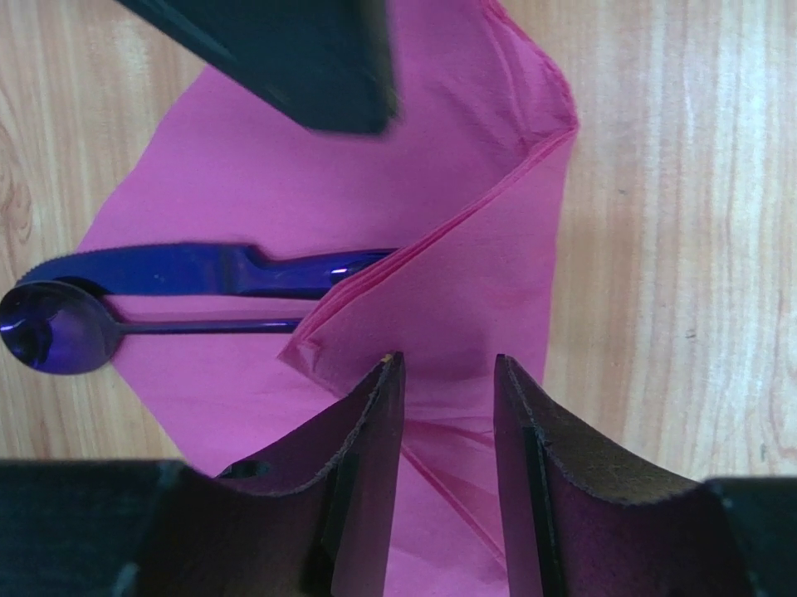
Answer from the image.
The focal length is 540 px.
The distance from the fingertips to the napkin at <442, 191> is 0.06 m.
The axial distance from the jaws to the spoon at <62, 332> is 0.04 m.
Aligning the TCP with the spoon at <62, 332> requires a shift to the left.
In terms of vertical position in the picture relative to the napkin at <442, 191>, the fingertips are further down.
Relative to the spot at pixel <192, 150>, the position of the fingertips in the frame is lower.
